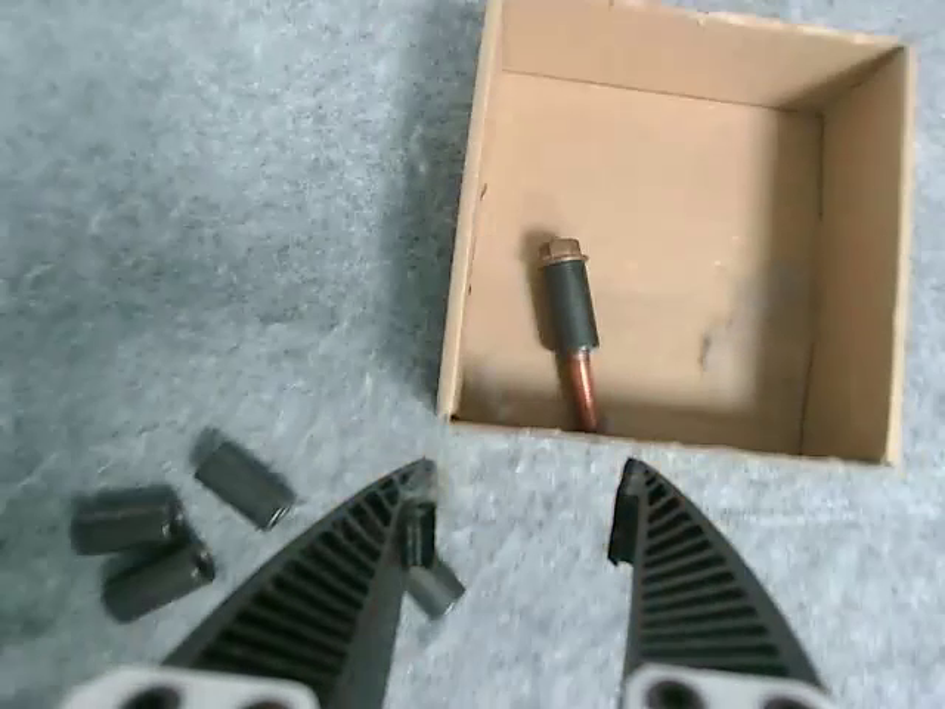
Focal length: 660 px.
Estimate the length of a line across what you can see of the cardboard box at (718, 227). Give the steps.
True size ≈ 15.1 cm
Opposite edges: (461, 203), (909, 246)
Size in pixels = √((909 - 461)² + (246 - 203)²) = 450 px
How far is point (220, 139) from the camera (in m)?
0.272
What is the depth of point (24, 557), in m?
0.248
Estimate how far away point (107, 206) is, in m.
0.266
